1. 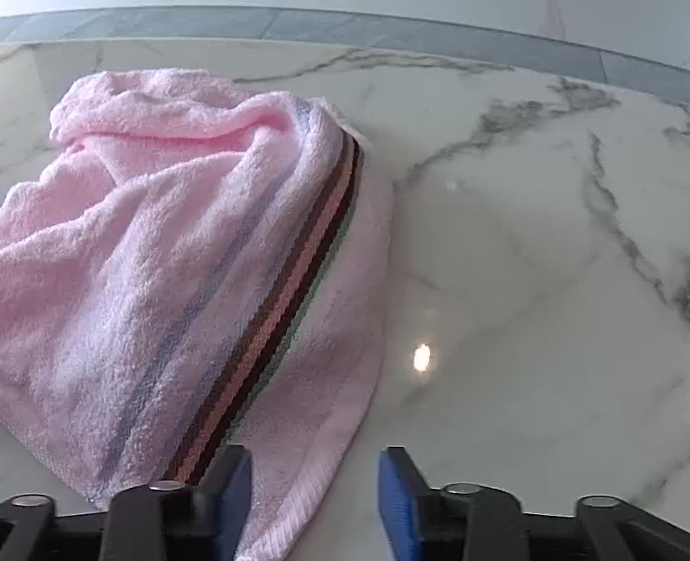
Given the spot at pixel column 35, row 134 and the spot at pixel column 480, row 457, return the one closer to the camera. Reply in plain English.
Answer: The spot at pixel column 480, row 457 is in front.
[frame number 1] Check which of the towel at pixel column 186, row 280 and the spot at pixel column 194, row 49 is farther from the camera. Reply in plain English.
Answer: Looks like the spot at pixel column 194, row 49.
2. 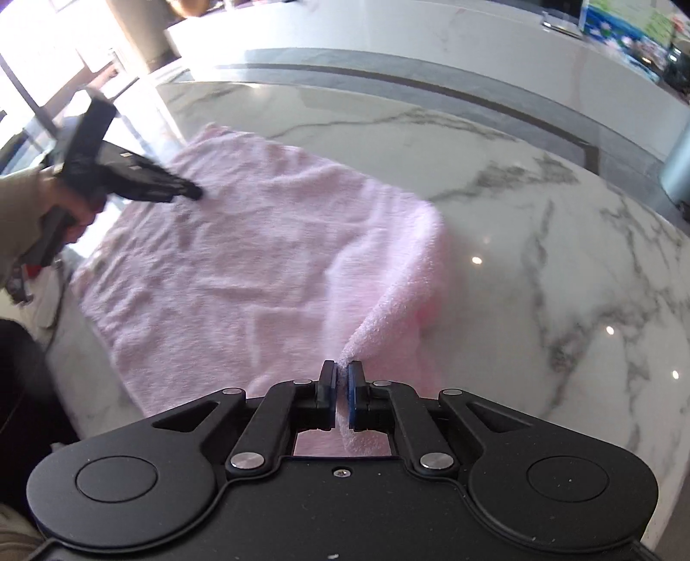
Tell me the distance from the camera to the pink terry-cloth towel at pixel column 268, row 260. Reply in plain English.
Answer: 23.3 centimetres.
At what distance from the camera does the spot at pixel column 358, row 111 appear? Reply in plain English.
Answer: It's about 31.6 centimetres away.
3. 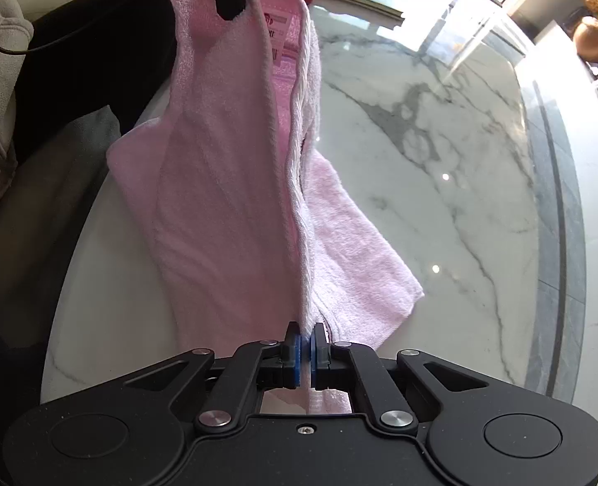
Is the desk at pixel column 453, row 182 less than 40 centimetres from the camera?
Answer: yes
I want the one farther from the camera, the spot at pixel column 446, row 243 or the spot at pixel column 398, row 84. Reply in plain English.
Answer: Farther: the spot at pixel column 398, row 84
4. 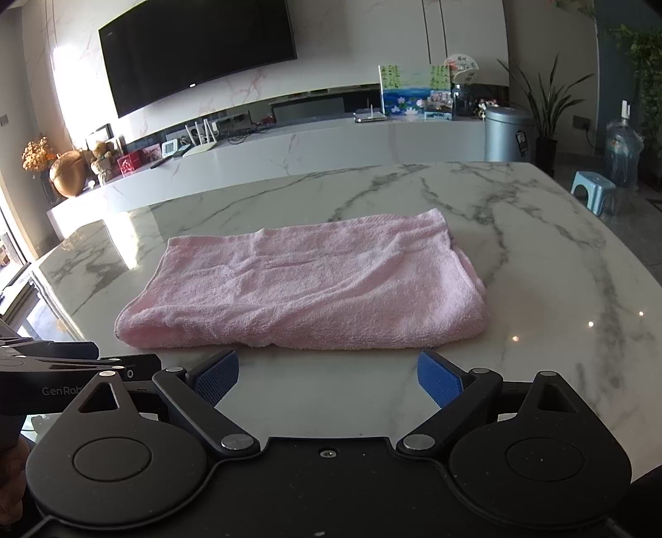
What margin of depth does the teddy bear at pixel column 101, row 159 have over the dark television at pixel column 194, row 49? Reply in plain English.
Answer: About 36.2 centimetres further away.
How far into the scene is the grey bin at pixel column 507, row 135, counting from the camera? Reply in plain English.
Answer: Approximately 98.6 centimetres.
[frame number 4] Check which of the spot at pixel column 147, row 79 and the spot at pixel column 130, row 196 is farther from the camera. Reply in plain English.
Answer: The spot at pixel column 130, row 196 is farther.
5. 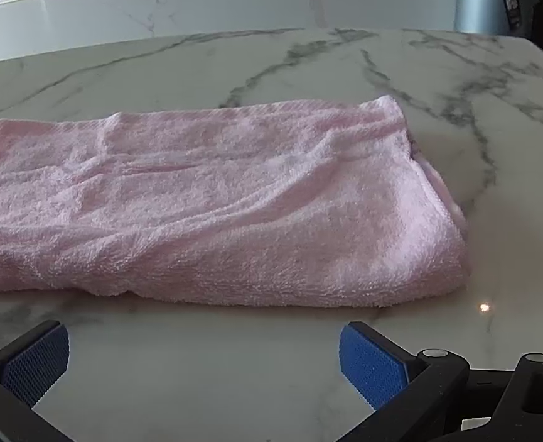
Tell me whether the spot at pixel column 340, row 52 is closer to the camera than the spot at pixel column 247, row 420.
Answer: no
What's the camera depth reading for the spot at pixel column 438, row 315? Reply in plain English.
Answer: About 21.0 centimetres.
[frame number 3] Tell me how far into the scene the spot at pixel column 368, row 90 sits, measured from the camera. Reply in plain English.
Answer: Roughly 33.1 centimetres from the viewpoint.
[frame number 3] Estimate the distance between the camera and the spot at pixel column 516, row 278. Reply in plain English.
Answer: Maybe 30.7 centimetres.
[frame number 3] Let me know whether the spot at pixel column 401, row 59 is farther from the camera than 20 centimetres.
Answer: yes
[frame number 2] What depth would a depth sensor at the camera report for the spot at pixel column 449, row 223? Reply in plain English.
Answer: Somewhere near 24.3 centimetres.
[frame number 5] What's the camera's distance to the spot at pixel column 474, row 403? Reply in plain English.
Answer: Roughly 8.3 centimetres from the viewpoint.
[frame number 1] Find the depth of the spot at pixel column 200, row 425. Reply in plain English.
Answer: The depth is 24.2 centimetres.
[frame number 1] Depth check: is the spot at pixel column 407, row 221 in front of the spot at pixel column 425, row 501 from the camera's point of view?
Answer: no
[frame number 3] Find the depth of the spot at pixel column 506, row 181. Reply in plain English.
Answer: Roughly 34.5 centimetres from the viewpoint.
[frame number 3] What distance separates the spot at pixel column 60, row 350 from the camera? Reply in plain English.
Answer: Depth: 22.7 centimetres.
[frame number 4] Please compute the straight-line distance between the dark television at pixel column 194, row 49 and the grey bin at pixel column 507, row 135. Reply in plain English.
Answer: Straight line: 150.4 centimetres.
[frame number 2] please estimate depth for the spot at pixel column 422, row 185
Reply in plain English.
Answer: Roughly 26.1 centimetres from the viewpoint.
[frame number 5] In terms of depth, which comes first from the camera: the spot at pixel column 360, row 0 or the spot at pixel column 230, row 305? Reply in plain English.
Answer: The spot at pixel column 230, row 305.
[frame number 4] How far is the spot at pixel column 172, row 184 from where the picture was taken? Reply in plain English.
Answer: 145.0 centimetres from the camera.
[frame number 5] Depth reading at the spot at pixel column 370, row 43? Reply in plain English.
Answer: 46.7 centimetres or so.
